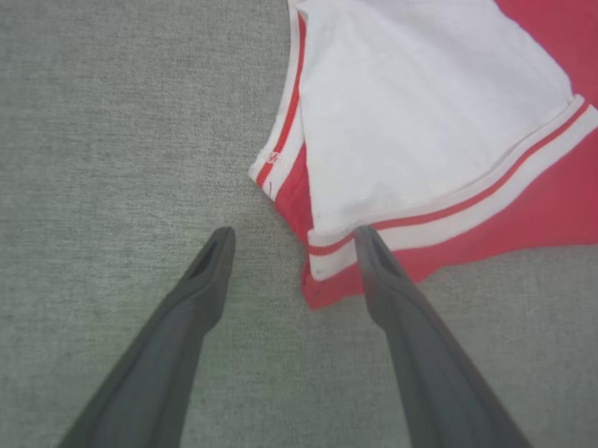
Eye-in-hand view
Please tell me the depth of the striped sleeve cuff at pixel <458, 205> as seen from the camera.
1. 13.0 centimetres
2. 20.1 centimetres
3. 8.4 centimetres

1.

Please tell me the depth of pixel <48, 300> as seen from the camera.
1. 19.3 centimetres
2. 6.9 centimetres
3. 11.5 centimetres

3.

Depth of pixel <390, 134> from the viewer?
1. 27.2 centimetres
2. 13.3 centimetres
3. 6.6 centimetres
4. 55.3 centimetres

2.

Which has the larger depth value, pixel <270, 401> or pixel <595, 22>?
1. pixel <270, 401>
2. pixel <595, 22>

2.

From this vantage point, how far off is pixel <221, 135>?
1. 13.2 centimetres
2. 7.2 centimetres

1.

For this image, is pixel <58, 239> less than 20 centimetres away from the camera?
1. Yes
2. No

1.

From the camera, how far is pixel <18, 287>?
1. 11.4 centimetres
2. 7.3 centimetres
3. 17.9 centimetres
4. 28.1 centimetres

1.

